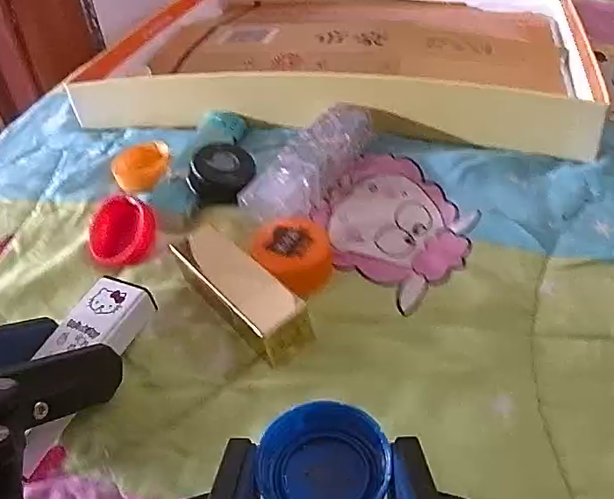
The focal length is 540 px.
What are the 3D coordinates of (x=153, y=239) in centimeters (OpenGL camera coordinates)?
(-6.4, 0.5, -21.7)

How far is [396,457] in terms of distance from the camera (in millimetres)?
104

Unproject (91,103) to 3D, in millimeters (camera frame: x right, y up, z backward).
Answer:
(-130, 90, -300)

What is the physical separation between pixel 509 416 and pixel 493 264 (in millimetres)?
64

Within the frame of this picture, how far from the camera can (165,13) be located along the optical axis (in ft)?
1.262

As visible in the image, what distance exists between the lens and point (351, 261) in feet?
0.663

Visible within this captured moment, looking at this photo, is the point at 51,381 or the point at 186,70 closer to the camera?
the point at 51,381

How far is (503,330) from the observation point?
0.171 m

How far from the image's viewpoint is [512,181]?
0.227 metres

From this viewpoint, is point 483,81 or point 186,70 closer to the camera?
point 483,81

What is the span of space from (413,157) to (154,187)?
0.407 ft

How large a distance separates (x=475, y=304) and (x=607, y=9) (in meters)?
0.406

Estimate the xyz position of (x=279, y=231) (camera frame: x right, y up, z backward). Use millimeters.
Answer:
(-10, 7, -202)

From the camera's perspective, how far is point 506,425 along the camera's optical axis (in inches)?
5.71

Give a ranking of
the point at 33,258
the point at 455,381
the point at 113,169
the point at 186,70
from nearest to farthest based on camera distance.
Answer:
1. the point at 455,381
2. the point at 33,258
3. the point at 113,169
4. the point at 186,70

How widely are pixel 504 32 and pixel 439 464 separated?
12.79 inches

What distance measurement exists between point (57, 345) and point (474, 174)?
0.602ft

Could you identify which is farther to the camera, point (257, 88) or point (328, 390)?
point (257, 88)

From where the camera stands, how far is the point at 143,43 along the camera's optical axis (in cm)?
36.4

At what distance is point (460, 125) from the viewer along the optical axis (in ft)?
0.810

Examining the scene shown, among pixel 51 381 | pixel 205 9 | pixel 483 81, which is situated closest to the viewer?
pixel 51 381

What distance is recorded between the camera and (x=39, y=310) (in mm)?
206

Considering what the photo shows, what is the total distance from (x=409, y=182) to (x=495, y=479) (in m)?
0.136
